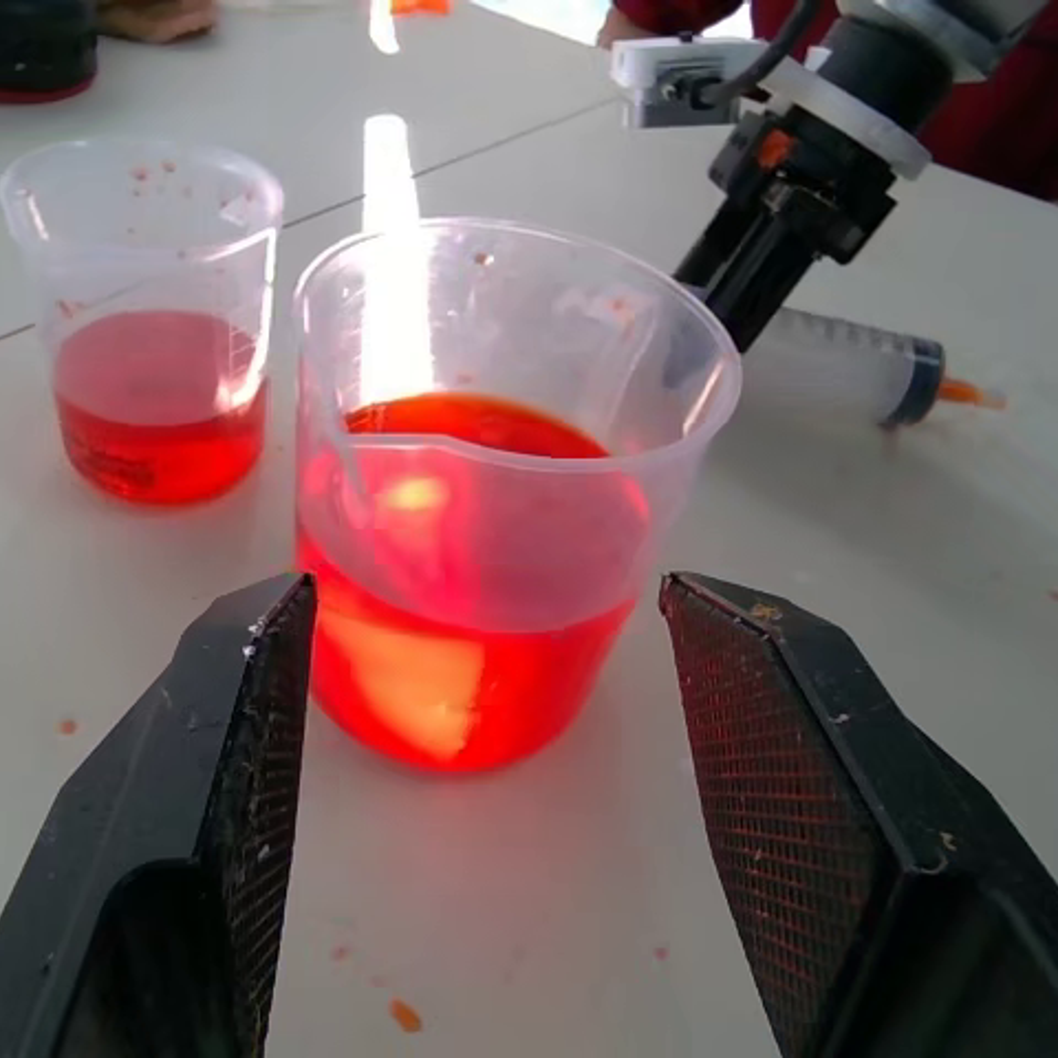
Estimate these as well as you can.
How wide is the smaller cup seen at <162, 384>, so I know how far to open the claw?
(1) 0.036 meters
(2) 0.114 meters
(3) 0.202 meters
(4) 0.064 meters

(4)

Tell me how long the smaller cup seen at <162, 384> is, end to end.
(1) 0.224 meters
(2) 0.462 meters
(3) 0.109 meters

(3)

